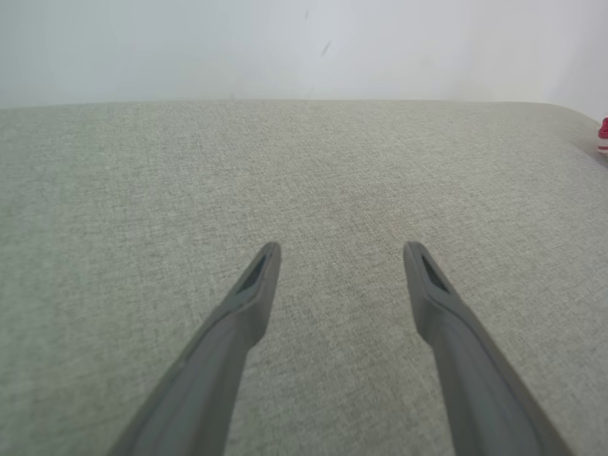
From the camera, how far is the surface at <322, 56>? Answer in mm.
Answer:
Approximately 390 mm
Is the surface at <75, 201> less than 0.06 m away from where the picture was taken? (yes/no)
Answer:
No
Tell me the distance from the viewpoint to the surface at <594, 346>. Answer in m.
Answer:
Approximately 0.113 m
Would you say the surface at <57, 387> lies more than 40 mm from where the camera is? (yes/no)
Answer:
Yes
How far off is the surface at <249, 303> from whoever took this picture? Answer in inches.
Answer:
Approximately 3.2 in
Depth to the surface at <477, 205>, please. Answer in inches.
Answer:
Approximately 6.8 in
